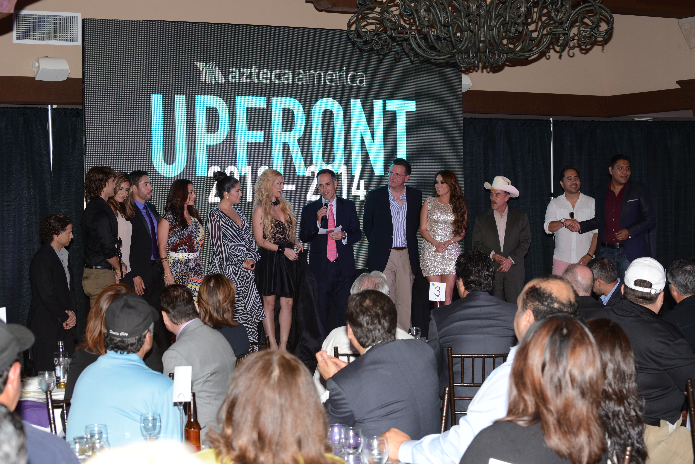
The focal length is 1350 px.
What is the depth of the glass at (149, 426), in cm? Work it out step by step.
Edges: (150, 412), (150, 440)
Real span ~ 10.7 cm
Span in the image = 440 - 412 = 28 px
Depth = focal length * real span / span in the image = 1350 * 10.7 / 28 = 515.9 cm
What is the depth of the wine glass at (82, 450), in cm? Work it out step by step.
Edges: (74, 437), (88, 458)
Real span ~ 8.9 cm
Span in the image = sqrt((88 - 74)**2 + (458 - 437)**2) = 25 px
Depth = focal length * real span / span in the image = 1350 * 8.9 / 25 = 480.6 cm
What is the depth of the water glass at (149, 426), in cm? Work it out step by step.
Edges: (150, 412), (150, 440)
Real span ~ 10.7 cm
Span in the image = 440 - 412 = 28 px
Depth = focal length * real span / span in the image = 1350 * 10.7 / 28 = 515.9 cm
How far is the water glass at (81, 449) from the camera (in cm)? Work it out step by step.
Edges: (74, 437), (88, 457)
Real span ~ 8.9 cm
Span in the image = sqrt((88 - 74)**2 + (457 - 437)**2) = 24 px
Depth = focal length * real span / span in the image = 1350 * 8.9 / 24 = 500.6 cm
